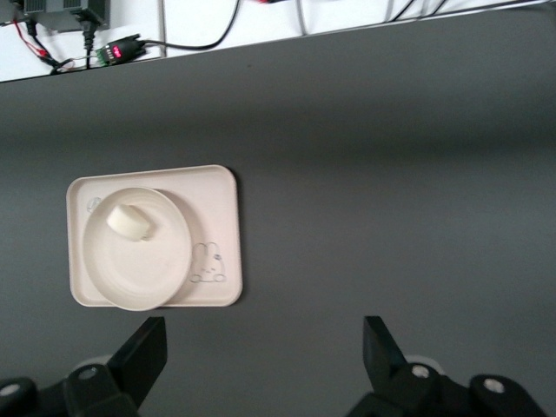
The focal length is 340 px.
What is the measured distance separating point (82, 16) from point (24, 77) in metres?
0.16

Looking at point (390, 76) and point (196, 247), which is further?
point (196, 247)

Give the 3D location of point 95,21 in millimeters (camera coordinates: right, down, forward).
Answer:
(-331, -339, 597)

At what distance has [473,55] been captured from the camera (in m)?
0.47

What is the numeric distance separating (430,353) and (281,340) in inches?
8.46

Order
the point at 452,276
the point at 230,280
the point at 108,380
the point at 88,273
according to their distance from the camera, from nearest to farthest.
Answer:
the point at 108,380
the point at 452,276
the point at 230,280
the point at 88,273

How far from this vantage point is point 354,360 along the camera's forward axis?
49.4 cm

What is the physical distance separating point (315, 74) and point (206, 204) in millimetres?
263

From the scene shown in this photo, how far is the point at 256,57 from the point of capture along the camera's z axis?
526 millimetres

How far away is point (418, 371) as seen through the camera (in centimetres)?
10.4

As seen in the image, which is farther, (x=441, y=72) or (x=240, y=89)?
(x=240, y=89)

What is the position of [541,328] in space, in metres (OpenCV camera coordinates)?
(0.351, 0.160, 0.448)

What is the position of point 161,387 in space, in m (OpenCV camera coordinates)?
(-0.197, 0.295, 0.552)

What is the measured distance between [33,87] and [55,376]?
1.709 ft

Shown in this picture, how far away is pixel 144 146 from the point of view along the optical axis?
562 millimetres

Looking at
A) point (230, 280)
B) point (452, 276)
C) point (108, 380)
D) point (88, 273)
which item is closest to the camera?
point (108, 380)

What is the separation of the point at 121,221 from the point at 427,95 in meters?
0.50

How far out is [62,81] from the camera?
1.946ft

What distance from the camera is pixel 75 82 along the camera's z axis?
58.9 cm

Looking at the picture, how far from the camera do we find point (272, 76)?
52.1 cm

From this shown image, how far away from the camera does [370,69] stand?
1.619 feet

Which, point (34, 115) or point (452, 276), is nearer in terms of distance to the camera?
point (452, 276)

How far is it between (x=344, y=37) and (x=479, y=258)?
0.37 m
